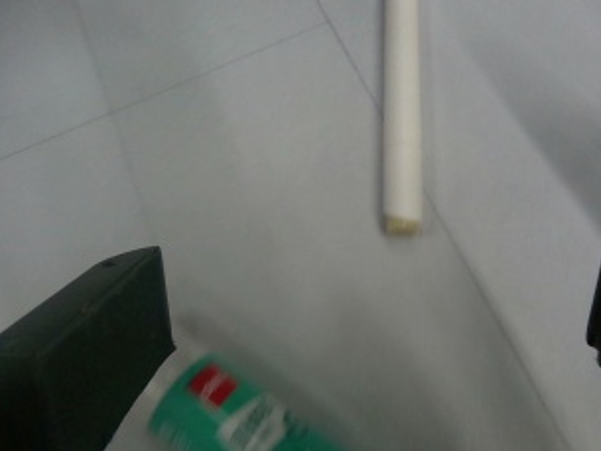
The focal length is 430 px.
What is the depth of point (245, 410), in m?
0.108
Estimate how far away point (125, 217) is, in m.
0.149
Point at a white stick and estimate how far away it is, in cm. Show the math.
Position in the image: (402, 109)
Opposite edges: (383, 117), (420, 117)
Span in pixels = 420 - 383 = 37 px
Real span ~ 1.3 cm
Depth = focal length * real span / span in pixels = 430 * 1.3 / 37 = 15.1 cm
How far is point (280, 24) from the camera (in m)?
0.169
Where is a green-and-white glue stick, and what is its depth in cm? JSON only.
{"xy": [247, 420], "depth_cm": 10.7}
